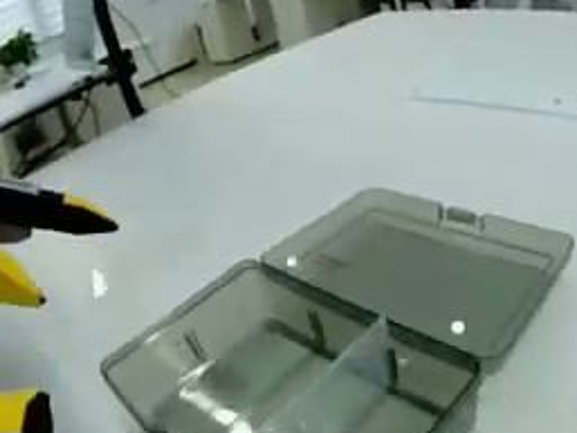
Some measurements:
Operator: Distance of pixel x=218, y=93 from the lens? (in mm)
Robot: 848 mm
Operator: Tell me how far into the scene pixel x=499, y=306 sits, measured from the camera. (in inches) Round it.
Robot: 9 in
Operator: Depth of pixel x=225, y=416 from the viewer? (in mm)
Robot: 244 mm
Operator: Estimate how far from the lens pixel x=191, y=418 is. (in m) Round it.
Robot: 0.25 m
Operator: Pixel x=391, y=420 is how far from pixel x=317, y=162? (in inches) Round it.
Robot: 12 in
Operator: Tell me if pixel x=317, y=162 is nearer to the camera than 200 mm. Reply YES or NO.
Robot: NO
